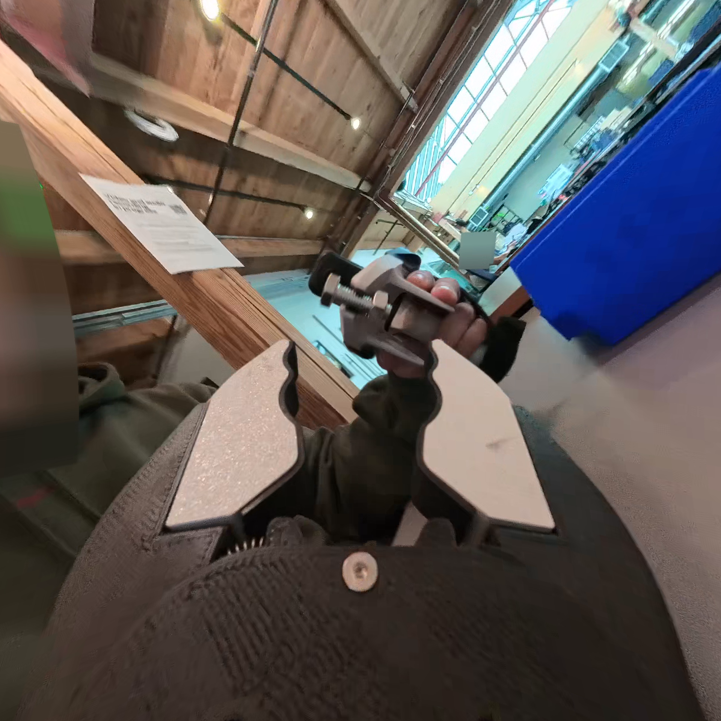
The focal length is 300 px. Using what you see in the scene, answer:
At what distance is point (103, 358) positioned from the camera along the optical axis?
3.262 m

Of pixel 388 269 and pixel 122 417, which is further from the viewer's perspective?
pixel 122 417

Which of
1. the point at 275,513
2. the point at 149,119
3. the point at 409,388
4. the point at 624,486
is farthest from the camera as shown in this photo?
the point at 149,119

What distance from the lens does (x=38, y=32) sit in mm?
1113

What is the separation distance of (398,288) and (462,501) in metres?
0.157

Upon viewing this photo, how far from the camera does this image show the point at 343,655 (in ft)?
0.136

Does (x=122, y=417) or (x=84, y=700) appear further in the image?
(x=122, y=417)

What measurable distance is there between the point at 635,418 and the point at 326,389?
78.3 cm

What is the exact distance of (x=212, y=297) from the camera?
91.5 centimetres

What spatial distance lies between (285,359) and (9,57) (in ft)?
6.576

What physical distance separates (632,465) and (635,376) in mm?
80

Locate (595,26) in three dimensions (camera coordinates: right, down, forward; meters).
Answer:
(3.477, -4.937, 4.471)

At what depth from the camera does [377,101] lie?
397.8 cm

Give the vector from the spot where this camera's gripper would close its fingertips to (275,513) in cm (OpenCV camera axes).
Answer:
(-2.0, 4.3, -7.6)

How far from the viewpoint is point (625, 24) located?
4325 millimetres

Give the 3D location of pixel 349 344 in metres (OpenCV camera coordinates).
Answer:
(-0.008, -0.010, 0.200)

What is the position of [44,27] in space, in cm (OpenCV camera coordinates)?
(-114.6, -120.6, 109.7)

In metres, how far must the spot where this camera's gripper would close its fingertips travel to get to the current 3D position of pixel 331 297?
0.030

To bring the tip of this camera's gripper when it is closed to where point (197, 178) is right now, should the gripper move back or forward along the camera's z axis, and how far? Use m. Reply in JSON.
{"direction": "forward", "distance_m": 2.759}

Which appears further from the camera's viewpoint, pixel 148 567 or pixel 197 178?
pixel 197 178

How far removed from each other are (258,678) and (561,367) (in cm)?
33.7

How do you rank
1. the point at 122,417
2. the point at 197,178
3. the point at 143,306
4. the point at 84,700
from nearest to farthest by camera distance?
the point at 84,700
the point at 122,417
the point at 197,178
the point at 143,306

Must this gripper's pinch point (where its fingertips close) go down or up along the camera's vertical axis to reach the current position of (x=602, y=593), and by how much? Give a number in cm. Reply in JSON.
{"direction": "down", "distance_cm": 4.7}

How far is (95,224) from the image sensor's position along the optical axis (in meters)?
1.019

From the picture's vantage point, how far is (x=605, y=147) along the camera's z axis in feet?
13.250

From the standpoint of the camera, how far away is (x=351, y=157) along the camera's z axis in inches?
174.11

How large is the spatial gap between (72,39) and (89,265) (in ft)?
6.824
